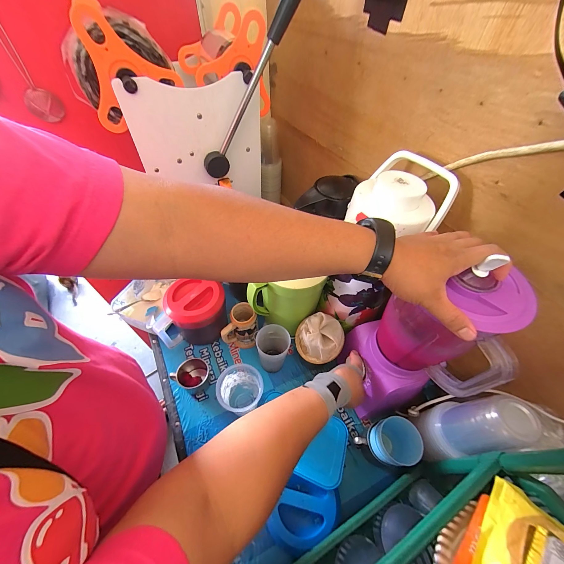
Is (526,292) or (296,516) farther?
(296,516)

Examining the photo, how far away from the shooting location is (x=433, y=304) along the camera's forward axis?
268 millimetres

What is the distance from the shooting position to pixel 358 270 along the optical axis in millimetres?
278

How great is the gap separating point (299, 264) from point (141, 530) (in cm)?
25.9

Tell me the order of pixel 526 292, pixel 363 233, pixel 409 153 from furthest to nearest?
pixel 409 153 → pixel 526 292 → pixel 363 233

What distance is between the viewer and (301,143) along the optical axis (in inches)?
28.14

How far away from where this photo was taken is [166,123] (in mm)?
471

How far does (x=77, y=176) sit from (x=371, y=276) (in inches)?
11.22

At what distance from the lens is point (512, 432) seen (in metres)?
0.312

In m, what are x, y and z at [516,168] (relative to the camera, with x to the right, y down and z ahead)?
(0.305, -0.148, 0.319)

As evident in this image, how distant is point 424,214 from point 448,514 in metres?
0.384

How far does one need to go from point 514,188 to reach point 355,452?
56.4 cm

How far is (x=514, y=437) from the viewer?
12.27 inches

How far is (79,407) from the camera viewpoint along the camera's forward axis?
0.783 ft

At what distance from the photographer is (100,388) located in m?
0.256

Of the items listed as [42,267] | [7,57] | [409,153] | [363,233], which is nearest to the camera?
[42,267]

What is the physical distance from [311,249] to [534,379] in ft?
1.465

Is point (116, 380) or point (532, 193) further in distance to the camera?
point (532, 193)

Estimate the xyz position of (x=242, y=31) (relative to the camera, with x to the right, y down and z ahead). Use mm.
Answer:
(-71, -451, 440)

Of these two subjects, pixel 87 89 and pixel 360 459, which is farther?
pixel 360 459

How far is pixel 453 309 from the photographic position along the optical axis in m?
0.262

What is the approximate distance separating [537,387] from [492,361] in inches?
8.06

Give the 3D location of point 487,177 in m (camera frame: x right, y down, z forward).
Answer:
(0.294, -0.150, 0.351)
